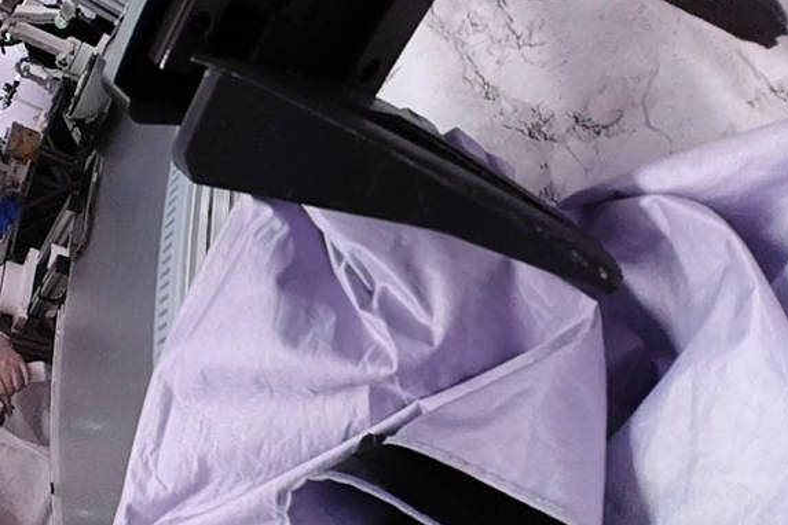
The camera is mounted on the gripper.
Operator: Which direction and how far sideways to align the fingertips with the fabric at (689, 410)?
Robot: right 56 millimeters
